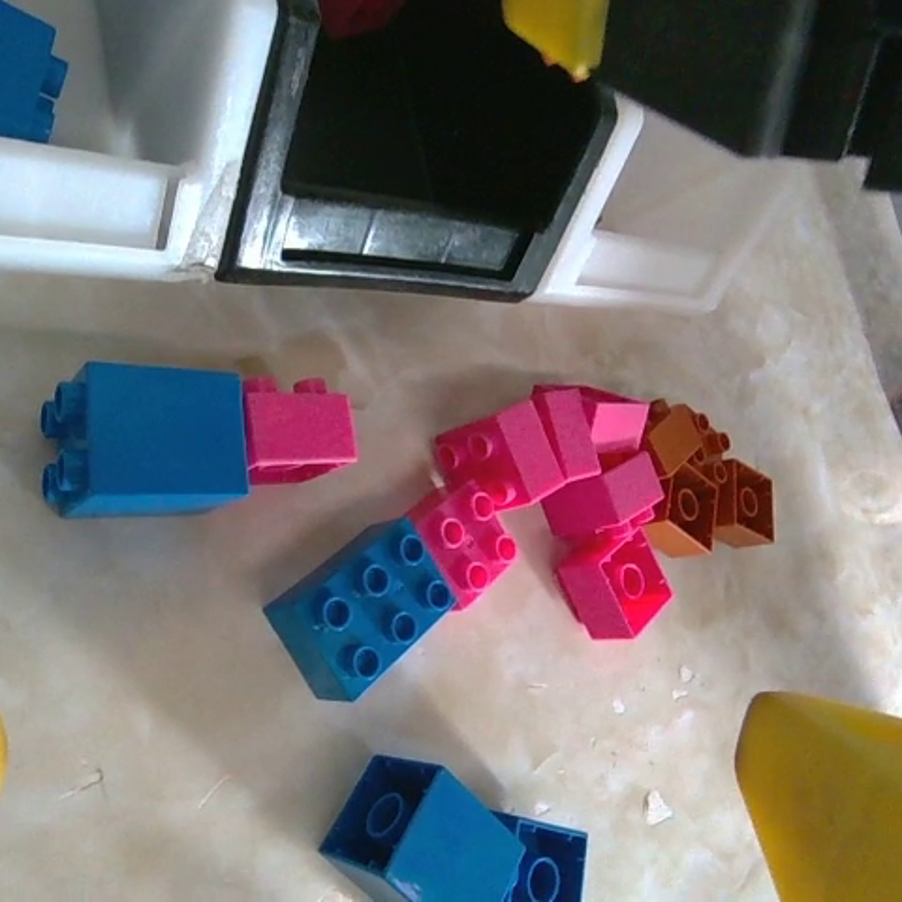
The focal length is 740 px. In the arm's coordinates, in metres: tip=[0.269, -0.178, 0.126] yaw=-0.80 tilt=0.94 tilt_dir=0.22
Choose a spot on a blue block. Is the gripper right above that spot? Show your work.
Blue block: at (153, 436)
Going straight down, the gripper lands at: (102, 708)
Offset right in the picture ~ -0.005 m (measured parallel to the ground, though from here the point appears right of the landing spot)
Offset up in the picture ~ 0.061 m
Picture right, in the arm's axes = (cos(yaw), sin(yaw)) = (cos(-0.80), sin(-0.80)) = (0.697, -0.717)
Picture up, in the arm's axes = (-sin(yaw), cos(yaw)) = (0.717, 0.697)
Move = offset right * picture right + offset up * picture up = -0.005 * (0.697, -0.717) + 0.061 * (0.717, 0.697) = (0.040, 0.046) m
Target = tip + move = (0.269, -0.178) + (0.040, 0.046) = (0.309, -0.132) m
Distance to move = sqrt(0.040**2 + 0.046**2) = 0.061 m
Lined up (within 0.02 m)? 0.061 >= 0.02, so no
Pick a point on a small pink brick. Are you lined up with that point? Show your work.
Small pink brick: at (594, 506)
Going straight down, the gripper lands at: (102, 708)
Offset right in the picture ~ 0.159 m
Offset up in the picture ~ 0.069 m
Picture right, in the arm's axes = (cos(yaw), sin(yaw)) = (cos(-0.80), sin(-0.80)) = (0.697, -0.717)
Picture up, in the arm's axes = (-sin(yaw), cos(yaw)) = (0.717, 0.697)
Move = offset right * picture right + offset up * picture up = 0.159 * (0.697, -0.717) + 0.069 * (0.717, 0.697) = (0.160, -0.066) m
Target = tip + move = (0.269, -0.178) + (0.160, -0.066) = (0.429, -0.244) m
Distance to move = sqrt(0.160**2 + (-0.066)**2) = 0.173 m
Lined up (within 0.02 m)? 0.173 >= 0.02, so no
